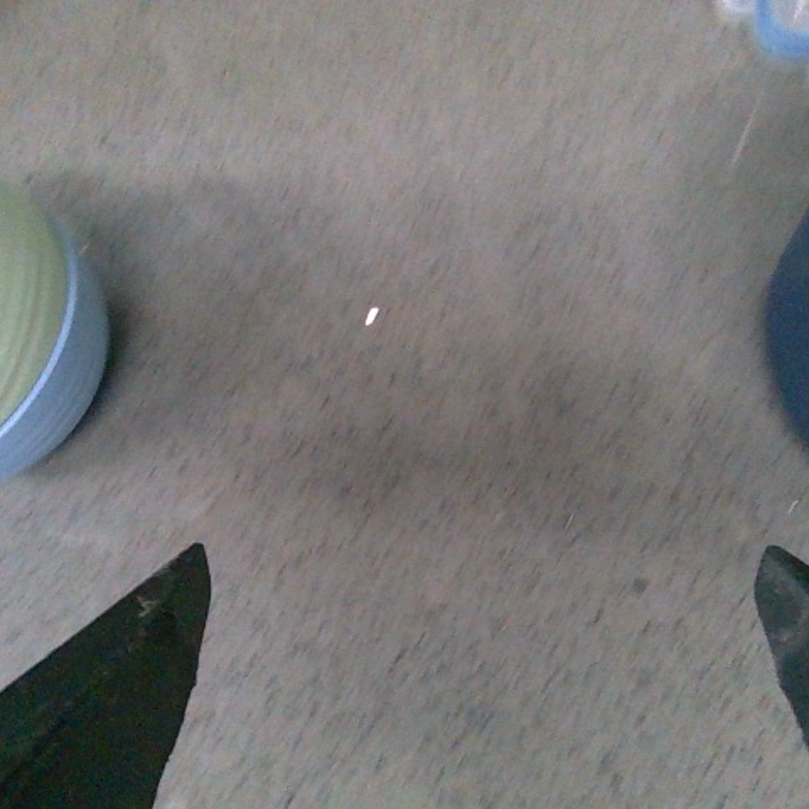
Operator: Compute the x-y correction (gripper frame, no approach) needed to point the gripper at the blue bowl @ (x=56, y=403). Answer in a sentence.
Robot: To center the blue bowl @ (x=56, y=403) on the tool axis, the gripper moves 0.152 metres left and 0.060 metres down.
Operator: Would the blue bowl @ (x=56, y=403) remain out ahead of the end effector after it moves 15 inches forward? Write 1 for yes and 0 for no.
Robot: 0
